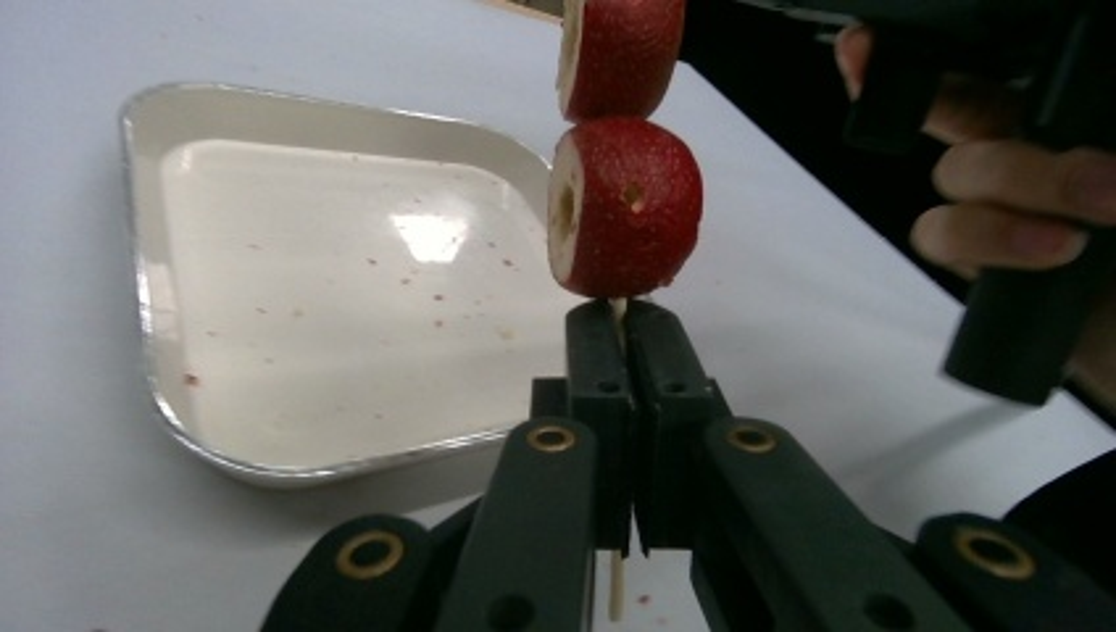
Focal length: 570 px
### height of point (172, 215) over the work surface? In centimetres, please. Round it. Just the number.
0

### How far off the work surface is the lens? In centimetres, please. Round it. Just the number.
13

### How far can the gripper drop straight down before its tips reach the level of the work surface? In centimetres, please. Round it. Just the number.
6

